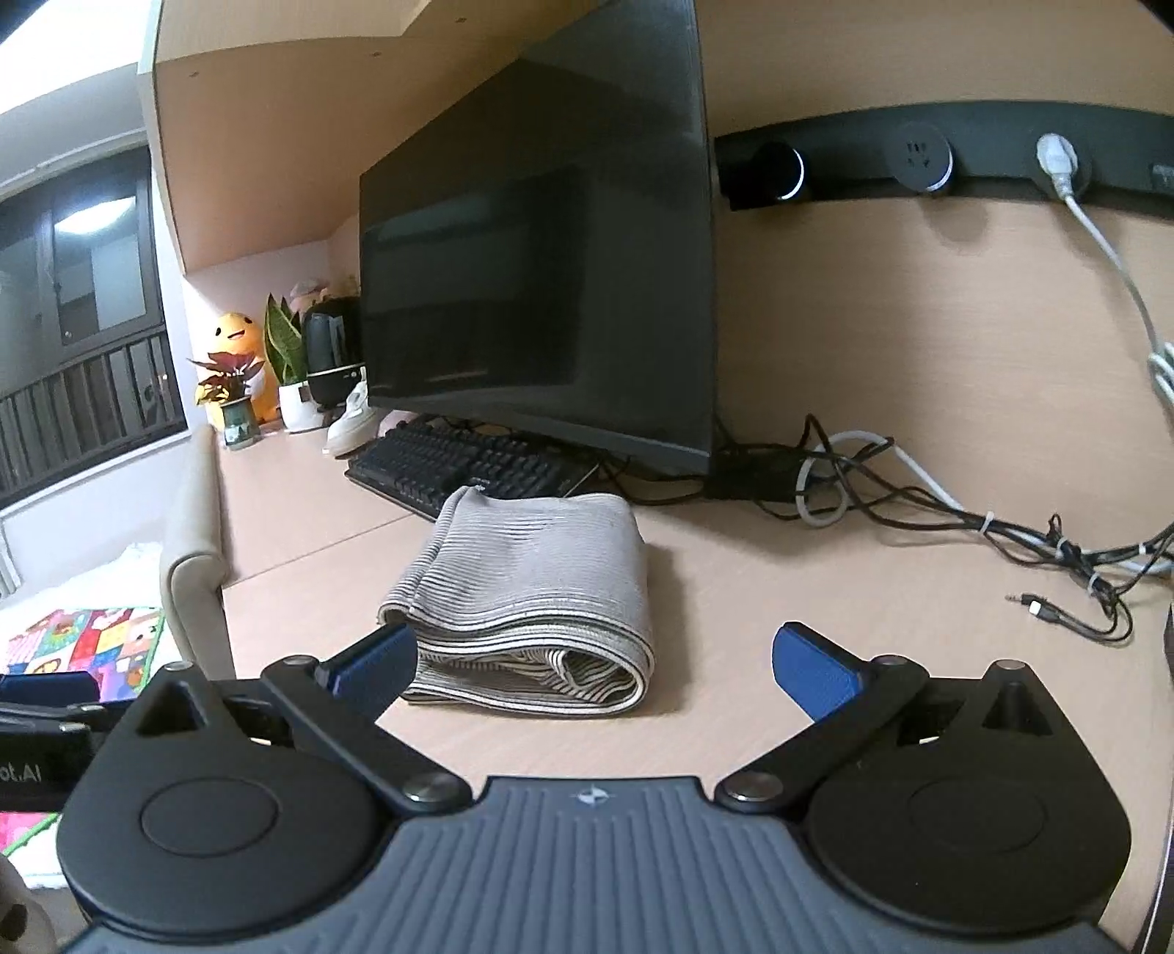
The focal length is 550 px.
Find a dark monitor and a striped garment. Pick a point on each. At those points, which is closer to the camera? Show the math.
Dark monitor: pixel (536, 253), depth ≈ 46.3 cm
Striped garment: pixel (523, 601), depth ≈ 30.1 cm
Comparison: 30.1 < 46.3
Closer: striped garment
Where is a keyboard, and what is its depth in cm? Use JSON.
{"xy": [417, 461], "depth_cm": 66.7}
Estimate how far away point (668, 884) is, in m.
0.04
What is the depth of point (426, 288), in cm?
63.5
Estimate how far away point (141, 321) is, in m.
1.96
